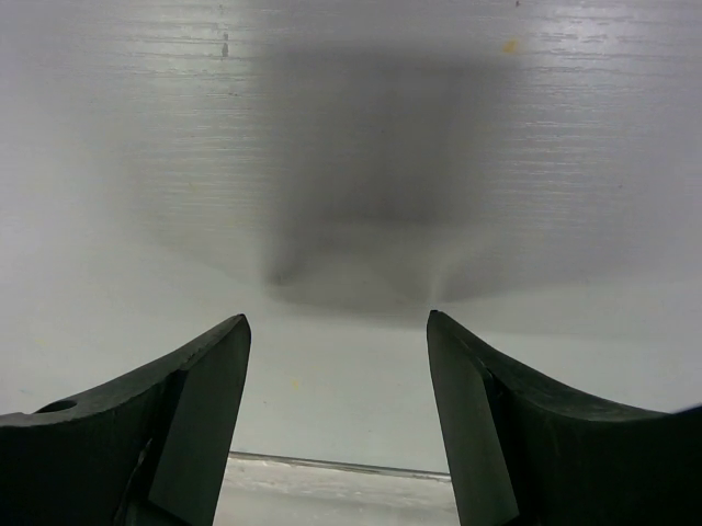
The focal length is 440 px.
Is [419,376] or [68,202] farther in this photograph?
[419,376]

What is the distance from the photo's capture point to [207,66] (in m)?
0.099

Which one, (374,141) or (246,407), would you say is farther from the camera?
(246,407)

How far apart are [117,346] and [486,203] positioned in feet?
0.602

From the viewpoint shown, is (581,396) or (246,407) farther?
(246,407)

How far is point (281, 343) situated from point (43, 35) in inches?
5.18

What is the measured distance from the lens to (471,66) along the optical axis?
92 mm

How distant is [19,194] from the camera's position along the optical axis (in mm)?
136

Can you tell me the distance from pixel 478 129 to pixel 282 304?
9.7cm

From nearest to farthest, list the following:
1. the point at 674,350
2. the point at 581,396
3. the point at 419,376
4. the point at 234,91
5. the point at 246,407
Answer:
the point at 581,396 < the point at 234,91 < the point at 674,350 < the point at 419,376 < the point at 246,407

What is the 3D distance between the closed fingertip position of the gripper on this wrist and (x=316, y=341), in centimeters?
3.9

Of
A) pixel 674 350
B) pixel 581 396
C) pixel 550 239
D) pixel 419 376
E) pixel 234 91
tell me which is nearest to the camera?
pixel 581 396

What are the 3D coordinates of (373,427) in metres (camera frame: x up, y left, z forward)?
(-0.094, -0.012, 0.251)

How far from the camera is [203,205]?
132 mm

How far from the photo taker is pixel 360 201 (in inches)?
4.88

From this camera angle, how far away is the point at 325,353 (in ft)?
0.628

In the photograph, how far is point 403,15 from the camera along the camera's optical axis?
0.086 meters

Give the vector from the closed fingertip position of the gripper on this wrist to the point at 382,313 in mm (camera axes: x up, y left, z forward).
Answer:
(1, -16, 15)

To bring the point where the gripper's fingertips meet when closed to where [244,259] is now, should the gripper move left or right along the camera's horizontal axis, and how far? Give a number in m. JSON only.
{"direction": "left", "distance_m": 0.032}

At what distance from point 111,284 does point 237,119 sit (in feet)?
0.327

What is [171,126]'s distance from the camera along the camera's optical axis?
0.112 metres

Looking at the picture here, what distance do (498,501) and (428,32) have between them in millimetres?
92

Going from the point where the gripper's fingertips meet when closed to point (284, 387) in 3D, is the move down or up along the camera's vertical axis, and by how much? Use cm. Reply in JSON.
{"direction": "down", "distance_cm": 4.3}

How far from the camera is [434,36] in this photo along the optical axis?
8.9 cm

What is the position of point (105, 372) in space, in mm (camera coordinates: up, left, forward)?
(-57, 133, 231)

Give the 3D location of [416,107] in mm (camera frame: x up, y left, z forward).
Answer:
(37, -15, 101)

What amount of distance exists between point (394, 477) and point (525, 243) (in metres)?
0.245
